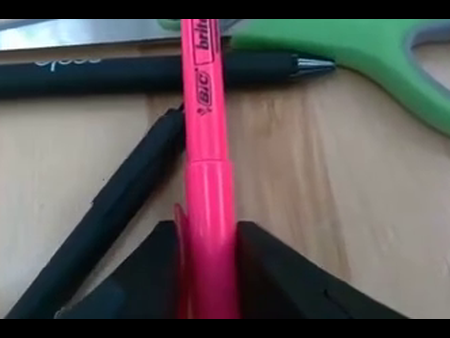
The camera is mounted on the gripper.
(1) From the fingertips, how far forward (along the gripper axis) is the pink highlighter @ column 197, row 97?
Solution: 0.8cm.
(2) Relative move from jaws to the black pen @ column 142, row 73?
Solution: 1.8cm left / 3.9cm up / 2.4cm forward.
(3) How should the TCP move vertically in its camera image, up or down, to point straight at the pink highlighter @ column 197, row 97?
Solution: Up.
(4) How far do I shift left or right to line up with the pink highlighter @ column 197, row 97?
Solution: 0.4cm left.
